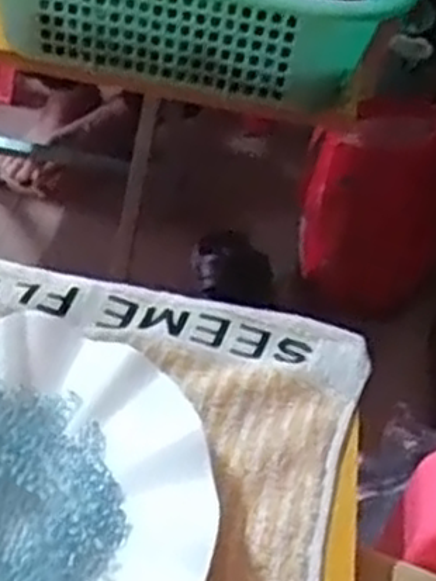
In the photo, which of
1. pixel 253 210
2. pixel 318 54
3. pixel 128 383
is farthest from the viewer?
pixel 253 210

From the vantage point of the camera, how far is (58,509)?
0.390 meters

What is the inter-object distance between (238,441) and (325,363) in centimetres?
6.9

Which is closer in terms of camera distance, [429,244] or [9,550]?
[9,550]

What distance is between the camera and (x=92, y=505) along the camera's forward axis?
395 millimetres

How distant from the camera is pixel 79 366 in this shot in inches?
17.28

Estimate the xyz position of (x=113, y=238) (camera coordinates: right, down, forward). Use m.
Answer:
(-0.153, -0.076, 1.418)

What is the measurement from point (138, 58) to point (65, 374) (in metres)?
0.276

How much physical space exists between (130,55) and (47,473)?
0.328m

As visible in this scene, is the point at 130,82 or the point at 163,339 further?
the point at 130,82

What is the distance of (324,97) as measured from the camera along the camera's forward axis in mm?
660

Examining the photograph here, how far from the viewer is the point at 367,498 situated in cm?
90.2

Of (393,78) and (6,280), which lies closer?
(6,280)

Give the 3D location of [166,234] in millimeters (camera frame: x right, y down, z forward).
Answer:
(-80, -88, 1512)

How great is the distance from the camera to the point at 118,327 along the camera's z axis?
489 mm

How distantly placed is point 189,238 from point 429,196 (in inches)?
17.20

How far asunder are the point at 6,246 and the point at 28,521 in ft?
3.495

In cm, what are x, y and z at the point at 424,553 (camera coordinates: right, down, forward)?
(9.1, 11.6, 45.0)

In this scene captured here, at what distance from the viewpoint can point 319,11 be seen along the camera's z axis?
1.884ft

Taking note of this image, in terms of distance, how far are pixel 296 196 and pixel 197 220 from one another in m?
0.156

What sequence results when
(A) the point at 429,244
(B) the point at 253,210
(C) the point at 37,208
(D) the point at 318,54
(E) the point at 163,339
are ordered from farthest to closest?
(B) the point at 253,210 > (C) the point at 37,208 > (A) the point at 429,244 > (D) the point at 318,54 > (E) the point at 163,339

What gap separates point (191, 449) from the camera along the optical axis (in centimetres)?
41.1

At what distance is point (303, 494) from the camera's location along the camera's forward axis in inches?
16.96
